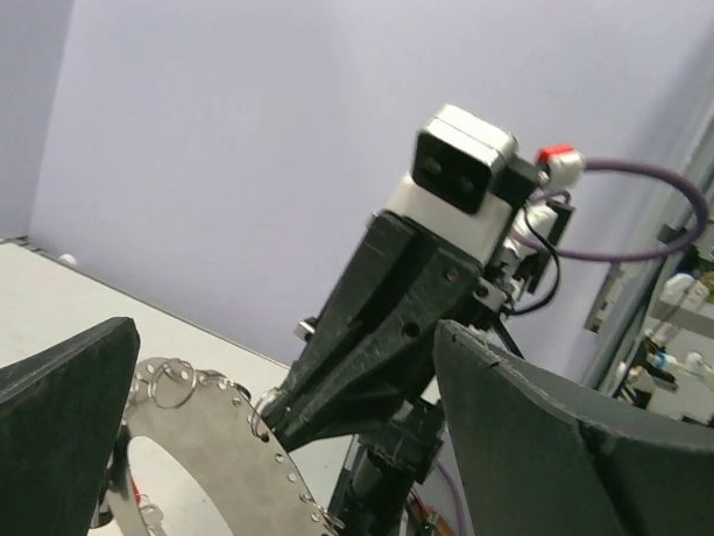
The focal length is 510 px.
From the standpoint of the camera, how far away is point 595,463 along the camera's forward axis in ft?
0.230

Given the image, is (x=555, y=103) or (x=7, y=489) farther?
(x=555, y=103)

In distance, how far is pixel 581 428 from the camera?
0.249 ft

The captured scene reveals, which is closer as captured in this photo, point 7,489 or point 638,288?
point 7,489

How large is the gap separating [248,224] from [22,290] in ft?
1.229

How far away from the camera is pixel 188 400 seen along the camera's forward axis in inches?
7.70

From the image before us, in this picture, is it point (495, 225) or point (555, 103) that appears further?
point (555, 103)

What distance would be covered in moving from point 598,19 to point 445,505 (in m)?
0.686

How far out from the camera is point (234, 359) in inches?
30.70

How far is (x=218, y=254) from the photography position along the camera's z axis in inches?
34.98

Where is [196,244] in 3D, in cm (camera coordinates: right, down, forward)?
(-29.3, -4.3, 89.2)

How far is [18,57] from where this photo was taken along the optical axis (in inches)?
30.26

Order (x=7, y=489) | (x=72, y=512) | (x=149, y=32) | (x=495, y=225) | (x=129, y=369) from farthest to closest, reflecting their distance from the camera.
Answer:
1. (x=149, y=32)
2. (x=495, y=225)
3. (x=129, y=369)
4. (x=72, y=512)
5. (x=7, y=489)

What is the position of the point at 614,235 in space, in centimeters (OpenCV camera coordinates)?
(37.7, -4.7, 78.8)

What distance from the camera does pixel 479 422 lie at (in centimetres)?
11.4

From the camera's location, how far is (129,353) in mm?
136

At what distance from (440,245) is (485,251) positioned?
0.075ft

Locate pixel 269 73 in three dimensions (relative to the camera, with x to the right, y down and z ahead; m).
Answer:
(-0.145, -0.318, 0.817)

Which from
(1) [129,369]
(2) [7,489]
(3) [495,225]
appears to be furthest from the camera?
(3) [495,225]

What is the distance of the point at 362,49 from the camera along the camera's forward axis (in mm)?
788

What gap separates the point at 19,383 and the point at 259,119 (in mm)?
801

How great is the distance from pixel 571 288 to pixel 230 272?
0.565 m

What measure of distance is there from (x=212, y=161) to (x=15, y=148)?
360 mm
